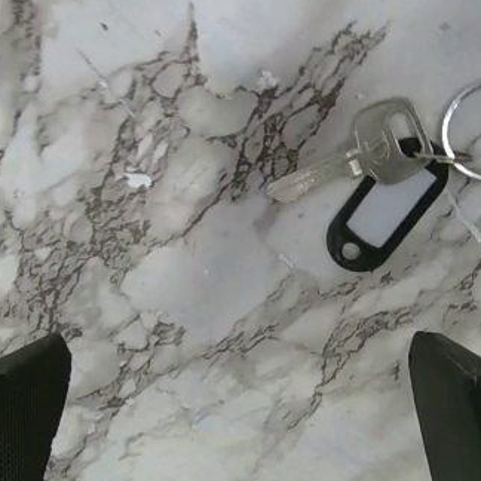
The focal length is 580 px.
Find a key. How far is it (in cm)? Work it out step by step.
Pixel: (373, 153)
Endpoints: (268, 191), (422, 128)
Size in the image = sqrt((422 - 268)^2 + (191 - 128)^2) = 166 px
Physical size ≈ 5.2 cm
Distance = focal length * physical size / size in the image = 580 * 5.2 / 166 = 18.2 cm
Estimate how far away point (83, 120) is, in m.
0.194
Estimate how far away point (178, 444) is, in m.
0.238
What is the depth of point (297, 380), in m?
0.217
